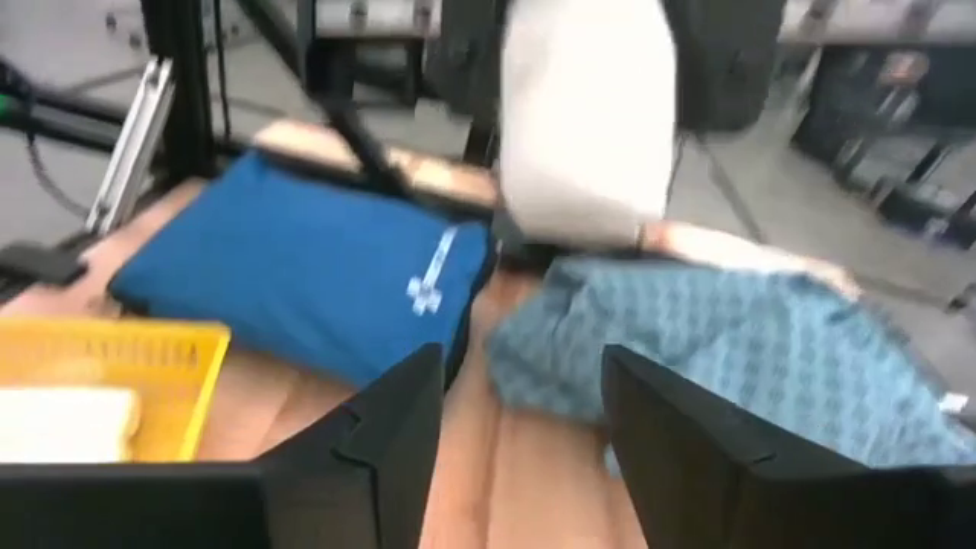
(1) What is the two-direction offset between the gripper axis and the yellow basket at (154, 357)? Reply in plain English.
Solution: The sideways and vertical offset from the gripper's axis to the yellow basket at (154, 357) is 7.5 inches to the left and 3.1 inches down.
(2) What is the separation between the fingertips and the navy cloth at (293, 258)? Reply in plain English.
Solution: The navy cloth at (293, 258) is located 9.9 inches from the end effector's fingertips.
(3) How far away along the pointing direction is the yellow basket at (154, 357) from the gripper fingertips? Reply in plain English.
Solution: Projected onto the approach axis, the distance from the fingertips to the yellow basket comes to 5.5 inches.
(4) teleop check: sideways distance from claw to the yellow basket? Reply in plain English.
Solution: The side offset from the fingertips to the yellow basket works out to 7.5 inches to the left.
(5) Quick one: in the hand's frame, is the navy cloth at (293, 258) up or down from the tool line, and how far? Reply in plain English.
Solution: The up/down offset of the navy cloth at (293, 258) from the tool axis, in gripper coordinates, is 1.8 inches down.
